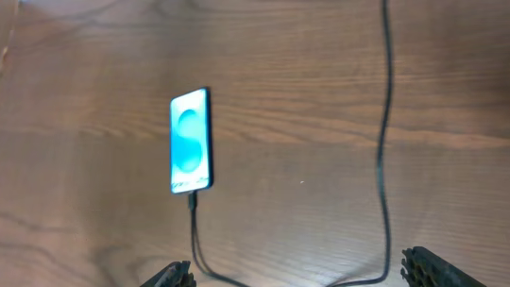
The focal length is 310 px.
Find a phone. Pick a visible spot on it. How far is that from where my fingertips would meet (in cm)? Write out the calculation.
Where the fingertips would meet: at (286, 281), depth ≈ 9.5 cm
Phone: at (190, 105), depth ≈ 47.9 cm
Forward = object depth - fingertip depth = 47.9 - 9.5 = 38.4 cm
Right of the fingertips ≈ -15.1 cm
Down from the fingertips ≈ -13.4 cm
Distance = √(forward² + right² + down²) = √(38.4² + (-15.1)² + (-13.4)²) = 43.4 cm
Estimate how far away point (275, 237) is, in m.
0.39
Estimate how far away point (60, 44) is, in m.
0.68
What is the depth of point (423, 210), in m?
0.33
